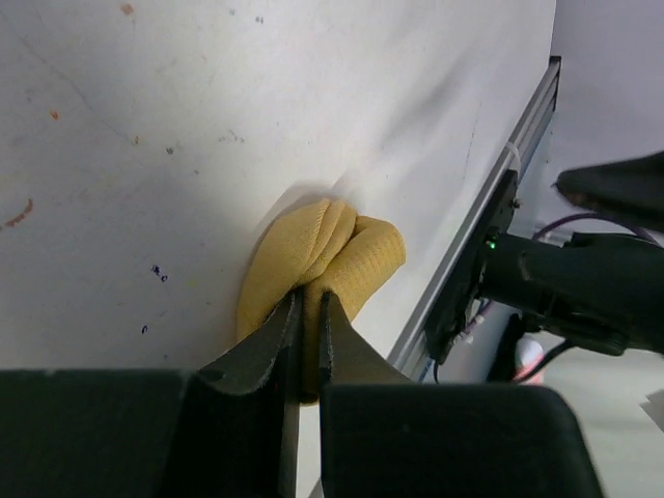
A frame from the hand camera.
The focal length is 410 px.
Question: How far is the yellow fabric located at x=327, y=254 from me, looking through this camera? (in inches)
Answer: The depth is 5.7 inches.

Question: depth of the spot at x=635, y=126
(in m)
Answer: Estimated at 0.496 meters.

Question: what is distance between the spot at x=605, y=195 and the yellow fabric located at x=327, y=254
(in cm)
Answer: roughly 8.8 centimeters

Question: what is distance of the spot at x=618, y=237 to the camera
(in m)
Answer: Roughly 0.296 meters.

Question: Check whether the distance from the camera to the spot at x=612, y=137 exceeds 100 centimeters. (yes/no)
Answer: no

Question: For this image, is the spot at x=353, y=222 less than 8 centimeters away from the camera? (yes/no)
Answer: no

